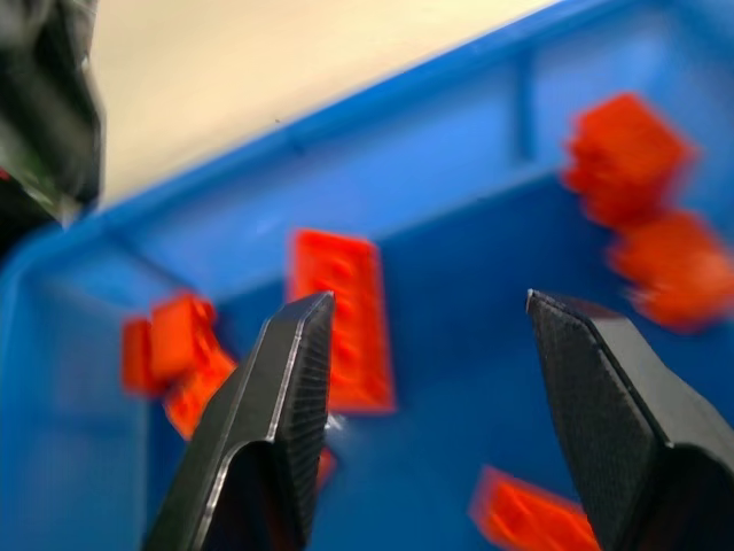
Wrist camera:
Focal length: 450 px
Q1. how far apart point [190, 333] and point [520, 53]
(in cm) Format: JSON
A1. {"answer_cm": 15.4}

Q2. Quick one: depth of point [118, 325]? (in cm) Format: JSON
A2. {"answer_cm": 18.4}

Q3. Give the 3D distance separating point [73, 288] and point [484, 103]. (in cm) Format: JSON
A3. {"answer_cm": 16.7}

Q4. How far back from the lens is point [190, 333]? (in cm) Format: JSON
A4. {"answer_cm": 17.6}

